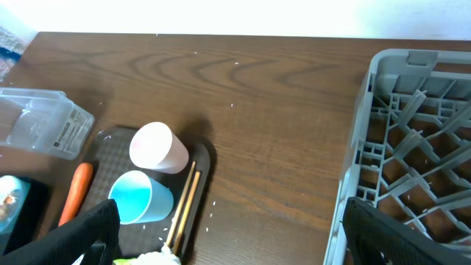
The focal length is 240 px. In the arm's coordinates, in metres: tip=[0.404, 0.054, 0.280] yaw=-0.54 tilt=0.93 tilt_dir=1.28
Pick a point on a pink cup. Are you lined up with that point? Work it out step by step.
Pink cup: at (157, 149)
Where the gripper would land if lowered vertically: (295, 241)
Offset right in the image ≈ -0.196 m
Offset up in the image ≈ 0.132 m
Image right, in the arm's axes = (cos(yaw), sin(yaw)) = (cos(-0.54), sin(-0.54)) = (0.858, -0.514)
Image up, in the arm's axes = (-sin(yaw), cos(yaw)) = (0.514, 0.858)
Move = offset right × image right + offset up × image up = -0.196 × (0.858, -0.514) + 0.132 × (0.514, 0.858) = (-0.100, 0.214) m
Target = tip + move = (0.404, 0.054) + (-0.100, 0.214) = (0.304, 0.268) m
Distance to move = √((-0.100)² + 0.214²) = 0.236 m
Lined up (within 0.02 m)? 0.236 ≥ 0.02, so no
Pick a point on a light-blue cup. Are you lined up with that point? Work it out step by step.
Light-blue cup: at (149, 201)
Where the gripper would land if lowered vertically: (295, 241)
Offset right in the image ≈ -0.190 m
Offset up in the image ≈ 0.049 m
Image right, in the arm's axes = (cos(yaw), sin(yaw)) = (cos(-0.54), sin(-0.54)) = (0.858, -0.514)
Image up, in the arm's axes = (-sin(yaw), cos(yaw)) = (0.514, 0.858)
Move = offset right × image right + offset up × image up = -0.190 × (0.858, -0.514) + 0.049 × (0.514, 0.858) = (-0.138, 0.140) m
Target = tip + move = (0.404, 0.054) + (-0.138, 0.140) = (0.266, 0.194) m
Distance to move = √((-0.138)² + 0.140²) = 0.197 m
Lined up (within 0.02 m)? 0.197 ≥ 0.02, so no
